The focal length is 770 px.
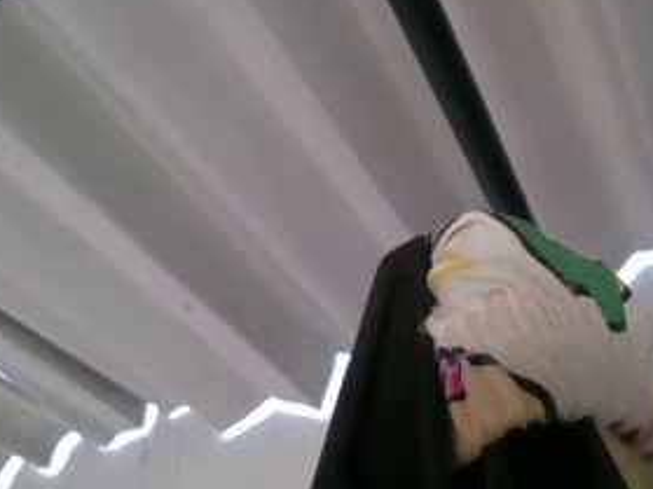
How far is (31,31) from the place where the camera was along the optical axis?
1.051 metres

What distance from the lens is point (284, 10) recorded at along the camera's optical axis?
1.079 meters

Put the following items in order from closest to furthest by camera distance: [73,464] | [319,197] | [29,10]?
[29,10] < [319,197] < [73,464]

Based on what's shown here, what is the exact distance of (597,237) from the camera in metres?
1.351

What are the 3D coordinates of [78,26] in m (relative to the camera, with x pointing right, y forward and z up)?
(-0.335, 1.063, 0.294)

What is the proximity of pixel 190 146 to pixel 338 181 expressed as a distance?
0.254 m

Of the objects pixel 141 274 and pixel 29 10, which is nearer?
pixel 29 10

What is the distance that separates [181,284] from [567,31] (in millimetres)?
817

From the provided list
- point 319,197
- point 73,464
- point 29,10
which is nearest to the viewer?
point 29,10

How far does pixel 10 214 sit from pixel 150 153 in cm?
25.8

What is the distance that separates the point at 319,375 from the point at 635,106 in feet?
2.564

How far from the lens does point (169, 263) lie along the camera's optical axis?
1.420 m

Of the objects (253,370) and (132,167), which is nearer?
(132,167)

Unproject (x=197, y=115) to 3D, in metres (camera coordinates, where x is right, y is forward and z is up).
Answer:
(-0.197, 1.200, 0.198)

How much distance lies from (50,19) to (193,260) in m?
0.519

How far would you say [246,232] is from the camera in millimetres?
1386

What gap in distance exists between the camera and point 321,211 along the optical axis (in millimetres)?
1361

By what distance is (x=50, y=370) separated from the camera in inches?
60.95

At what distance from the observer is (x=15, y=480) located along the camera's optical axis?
1.763 metres

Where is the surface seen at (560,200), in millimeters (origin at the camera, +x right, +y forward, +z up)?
(401, 1285, 76)

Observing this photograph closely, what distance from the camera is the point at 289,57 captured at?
1.132 m

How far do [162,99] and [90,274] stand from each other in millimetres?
409

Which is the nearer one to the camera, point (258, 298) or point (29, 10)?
point (29, 10)
